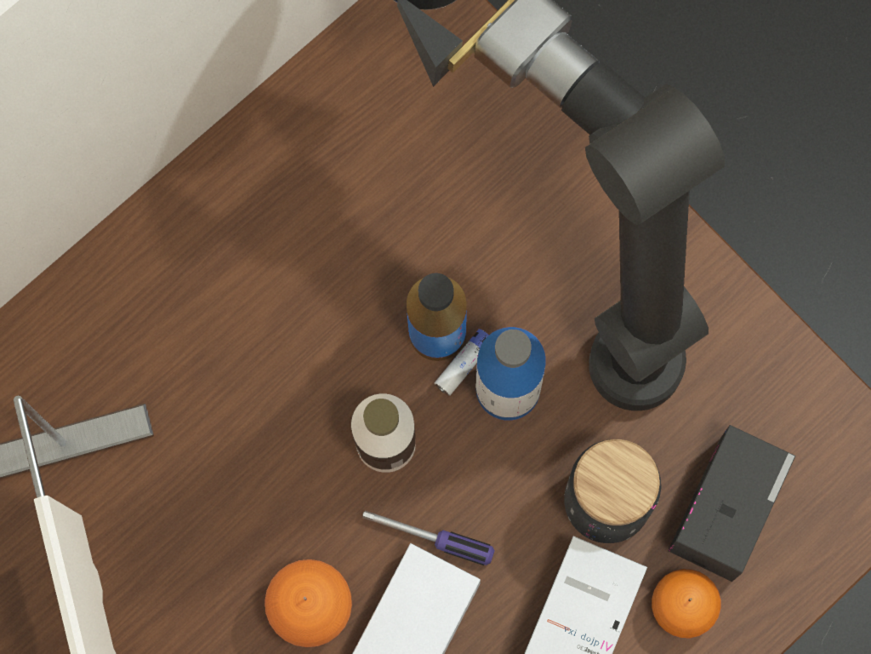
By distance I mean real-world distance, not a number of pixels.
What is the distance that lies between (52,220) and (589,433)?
51.7 centimetres

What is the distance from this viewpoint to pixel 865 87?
2633mm

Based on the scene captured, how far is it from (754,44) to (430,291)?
3.368 feet

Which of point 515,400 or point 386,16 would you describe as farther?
point 386,16

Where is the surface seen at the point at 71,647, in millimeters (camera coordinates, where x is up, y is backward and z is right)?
(-252, -1647, -286)

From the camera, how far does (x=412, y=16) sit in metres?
1.638

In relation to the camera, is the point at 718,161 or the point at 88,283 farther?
the point at 88,283

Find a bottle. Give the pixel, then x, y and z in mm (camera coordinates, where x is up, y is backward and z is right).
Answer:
(509, 373), at (-39, -1761, 63)

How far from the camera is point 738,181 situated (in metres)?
2.607

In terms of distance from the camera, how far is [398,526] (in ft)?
6.128

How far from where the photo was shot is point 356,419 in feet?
5.910

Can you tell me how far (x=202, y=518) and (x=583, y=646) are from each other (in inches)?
14.32

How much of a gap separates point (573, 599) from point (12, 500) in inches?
20.25

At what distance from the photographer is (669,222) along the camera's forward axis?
1.489 m

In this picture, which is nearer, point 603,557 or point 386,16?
point 603,557

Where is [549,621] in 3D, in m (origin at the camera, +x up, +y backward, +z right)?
(-0.251, -1.793, 0.097)

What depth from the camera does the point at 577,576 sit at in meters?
1.801

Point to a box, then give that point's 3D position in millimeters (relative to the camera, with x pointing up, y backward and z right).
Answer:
[731, 503], at (-153, -1811, 256)

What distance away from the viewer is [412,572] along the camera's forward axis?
183.1 centimetres
